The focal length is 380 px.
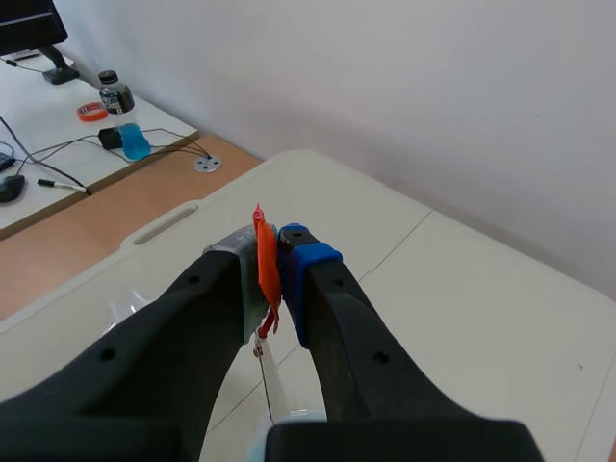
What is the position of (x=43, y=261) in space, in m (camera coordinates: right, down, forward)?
(-0.564, 0.067, 0.776)

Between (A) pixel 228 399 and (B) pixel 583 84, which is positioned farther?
(B) pixel 583 84

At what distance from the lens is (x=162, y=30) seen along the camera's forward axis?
97.7 centimetres

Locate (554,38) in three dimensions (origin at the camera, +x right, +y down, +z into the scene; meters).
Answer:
(0.292, -0.231, 0.450)

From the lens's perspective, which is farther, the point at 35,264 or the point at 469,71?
the point at 35,264

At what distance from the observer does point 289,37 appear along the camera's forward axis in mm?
716

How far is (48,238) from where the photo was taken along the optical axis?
2.683 feet

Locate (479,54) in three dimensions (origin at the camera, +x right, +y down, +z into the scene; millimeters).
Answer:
(229, -242, 515)

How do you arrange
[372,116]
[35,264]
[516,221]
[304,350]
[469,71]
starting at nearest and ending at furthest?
1. [304,350]
2. [469,71]
3. [516,221]
4. [372,116]
5. [35,264]

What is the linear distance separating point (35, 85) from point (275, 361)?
145.4 cm

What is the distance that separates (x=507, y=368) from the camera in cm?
38.5

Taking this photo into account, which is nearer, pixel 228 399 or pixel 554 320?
pixel 228 399

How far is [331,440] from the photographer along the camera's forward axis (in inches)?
1.63

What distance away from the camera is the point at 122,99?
0.89 meters

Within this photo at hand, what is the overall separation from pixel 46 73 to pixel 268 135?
38.46 inches

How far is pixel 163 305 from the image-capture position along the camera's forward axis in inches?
3.07

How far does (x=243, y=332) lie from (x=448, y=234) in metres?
0.45

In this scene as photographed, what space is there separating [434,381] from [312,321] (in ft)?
1.08

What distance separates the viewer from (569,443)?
33.6 cm

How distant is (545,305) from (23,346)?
58.6 cm

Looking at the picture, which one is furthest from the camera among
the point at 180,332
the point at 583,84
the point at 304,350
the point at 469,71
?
the point at 469,71

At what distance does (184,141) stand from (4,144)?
0.50m

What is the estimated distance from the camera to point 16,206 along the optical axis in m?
0.87
